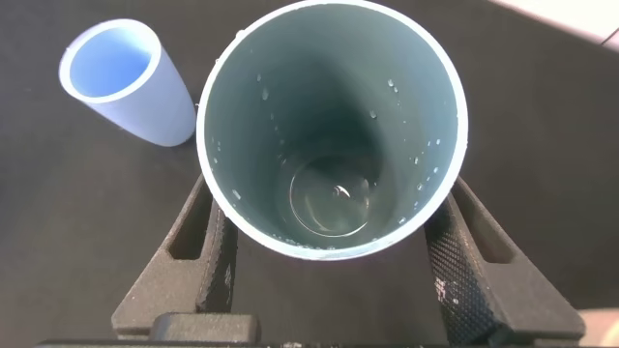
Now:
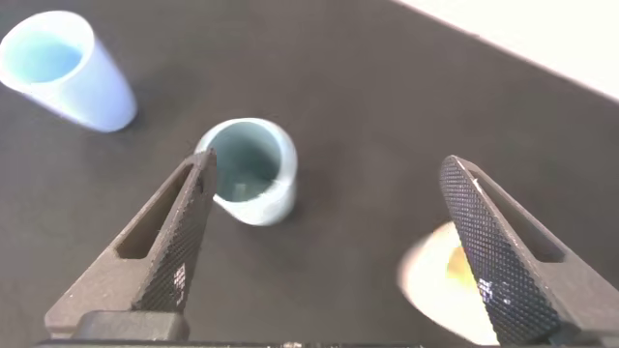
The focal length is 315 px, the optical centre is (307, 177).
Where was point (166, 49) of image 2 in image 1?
hidden
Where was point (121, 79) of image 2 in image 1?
[184, 92]
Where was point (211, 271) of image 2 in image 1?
[268, 316]
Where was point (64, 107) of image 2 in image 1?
[124, 121]
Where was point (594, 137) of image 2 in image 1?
out of view
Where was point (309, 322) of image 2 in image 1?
out of view
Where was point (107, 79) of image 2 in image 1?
[171, 92]
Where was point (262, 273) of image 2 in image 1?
[328, 325]
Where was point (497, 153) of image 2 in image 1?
out of view
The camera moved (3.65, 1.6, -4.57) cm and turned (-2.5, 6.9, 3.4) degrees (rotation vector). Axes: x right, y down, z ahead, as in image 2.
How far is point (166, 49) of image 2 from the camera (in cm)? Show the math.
In image 1: hidden, so can't triangulate
Estimated depth ≈ 39.4 cm
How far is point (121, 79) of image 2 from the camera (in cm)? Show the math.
In image 1: (184, 92)
Lens distortion: small
Without the rotation = (184, 92) rotated by (2.5, -6.9, -3.4) degrees = (130, 81)
Shift in x = 130 − 121 = 9 px, too small to triangulate
Estimated depth ≈ 32.4 cm
